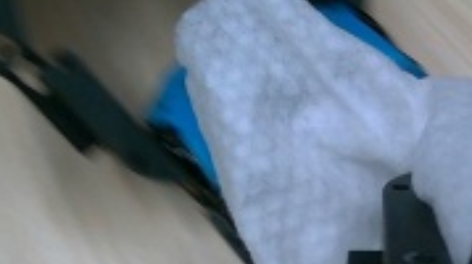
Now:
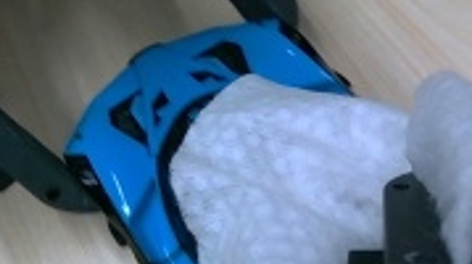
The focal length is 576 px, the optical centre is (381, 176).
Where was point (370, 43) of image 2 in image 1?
[427, 39]
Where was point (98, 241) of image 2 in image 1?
[171, 215]
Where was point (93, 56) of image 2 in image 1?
[157, 40]
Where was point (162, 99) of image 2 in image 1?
moved
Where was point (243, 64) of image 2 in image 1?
moved
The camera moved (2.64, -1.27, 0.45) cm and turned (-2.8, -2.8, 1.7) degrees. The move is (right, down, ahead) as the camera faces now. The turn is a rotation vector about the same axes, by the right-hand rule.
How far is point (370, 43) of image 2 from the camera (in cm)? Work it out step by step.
Same point in image 1: (427, 39)
Lens distortion: small
Corrected for the turn = (427, 39) rotated by (2.8, 2.8, -1.7) degrees = (452, 6)
Shift in x = 452 − 370 = 82 px
Pixels from centre = 452 − 381 = 71 px
Depth = (focal length × move right − pixels from centre × move ahead) / shift = (576 × 2.64 − 71 × 0.45) / 82 = (1520.64 − 31.95) / 82 = 1488.69 / 82 = 18.2 cm
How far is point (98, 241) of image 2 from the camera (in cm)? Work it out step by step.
Same point in image 1: (171, 215)
Lens distortion: small
Corrected for the turn = (171, 215) rotated by (2.8, 2.8, -1.7) degrees = (204, 192)
Shift in x = 204 − 98 = 106 px
Pixels from centre = 204 − 381 = -177 px
Depth = (focal length × move right − pixels from centre × move ahead) / shift = (576 × 2.64 − (-177) × 0.45) / 106 = (1520.64 − (-79.65)) / 106 = 1600.29 / 106 = 15.1 cm
